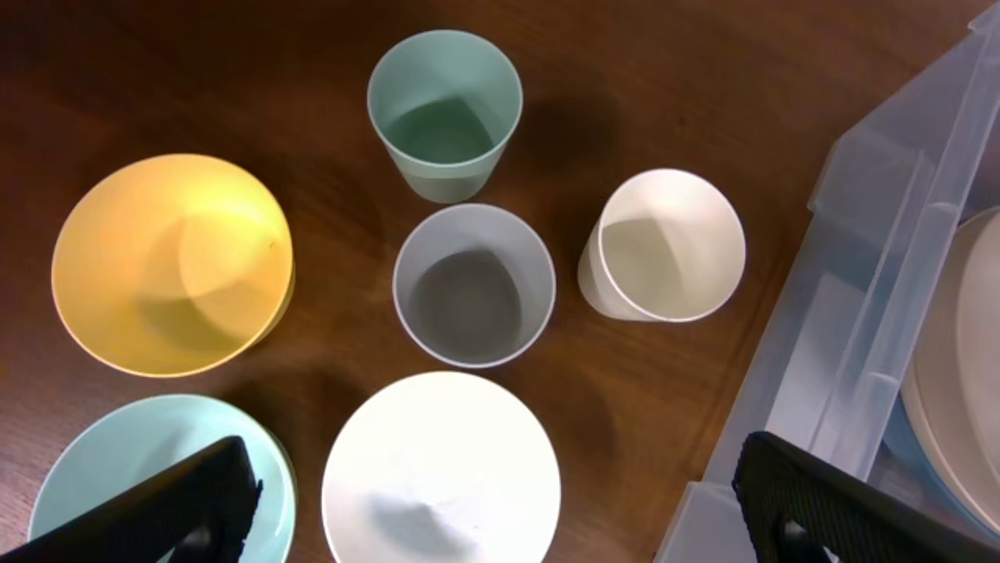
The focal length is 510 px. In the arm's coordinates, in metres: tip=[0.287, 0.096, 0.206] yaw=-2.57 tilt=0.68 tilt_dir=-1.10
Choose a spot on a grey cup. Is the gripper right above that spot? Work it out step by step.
Grey cup: pixel (472, 285)
Where the gripper would land: (469, 417)
Offset right in the picture ≈ 0.000 m
Offset up in the picture ≈ 0.079 m
Picture right, in the arm's axes = (cos(yaw), sin(yaw)) = (cos(-2.57), sin(-2.57)) = (-0.841, -0.541)
Picture up, in the arm's axes = (-sin(yaw), cos(yaw)) = (0.541, -0.841)
Move = offset right × picture right + offset up × picture up = 0.000 × (-0.841, -0.541) + 0.079 × (0.541, -0.841) = (0.043, -0.066) m
Target = tip + move = (0.287, 0.096) + (0.043, -0.066) = (0.330, 0.030) m
Distance to move = √(0.043² + (-0.066)²) = 0.079 m
Lined up (within 0.02 m)? 0.079 ≥ 0.02, so no
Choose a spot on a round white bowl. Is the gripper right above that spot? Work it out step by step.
Round white bowl: pixel (441, 471)
Where the gripper would land: (469, 417)
Offset right in the picture ≈ -0.016 m
Offset up in the picture ≈ -0.032 m
Picture right, in the arm's axes = (cos(yaw), sin(yaw)) = (cos(-2.57), sin(-2.57)) = (-0.841, -0.541)
Picture up, in the arm's axes = (-sin(yaw), cos(yaw)) = (0.541, -0.841)
Move = offset right × picture right + offset up × picture up = -0.016 × (-0.841, -0.541) + (-0.032) × (0.541, -0.841) = (-0.004, 0.036) m
Target = tip + move = (0.287, 0.096) + (-0.004, 0.036) = (0.283, 0.132) m
Distance to move = √((-0.004)² + 0.036²) = 0.036 m
Lined up (within 0.02 m)? 0.036 ≥ 0.02, so no
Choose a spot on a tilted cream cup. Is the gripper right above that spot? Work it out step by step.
Tilted cream cup: pixel (664, 247)
Where the gripper would land: (469, 417)
Offset right in the picture ≈ 0.119 m
Offset up in the picture ≈ 0.103 m
Picture right, in the arm's axes = (cos(yaw), sin(yaw)) = (cos(-2.57), sin(-2.57)) = (-0.841, -0.541)
Picture up, in the arm's axes = (-sin(yaw), cos(yaw)) = (0.541, -0.841)
Move = offset right × picture right + offset up × picture up = 0.119 × (-0.841, -0.541) + 0.103 × (0.541, -0.841) = (-0.044, -0.151) m
Target = tip + move = (0.287, 0.096) + (-0.044, -0.151) = (0.243, -0.055) m
Distance to move = √((-0.044)² + (-0.151)²) = 0.157 m
Lined up (within 0.02 m)? 0.157 ≥ 0.02, so no
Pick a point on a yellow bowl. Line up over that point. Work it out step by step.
Yellow bowl: pixel (174, 265)
Where the gripper would land: (469, 417)
Offset right in the picture ≈ -0.181 m
Offset up in the picture ≈ 0.085 m
Picture right, in the arm's axes = (cos(yaw), sin(yaw)) = (cos(-2.57), sin(-2.57)) = (-0.841, -0.541)
Picture up, in the arm's axes = (-sin(yaw), cos(yaw)) = (0.541, -0.841)
Move = offset right × picture right + offset up × picture up = -0.181 × (-0.841, -0.541) + 0.085 × (0.541, -0.841) = (0.198, 0.026) m
Target = tip + move = (0.287, 0.096) + (0.198, 0.026) = (0.485, 0.122) m
Distance to move = √(0.198² + 0.026²) = 0.200 m
Lined up already (within 0.02 m)? 0.200 ≥ 0.02, so no
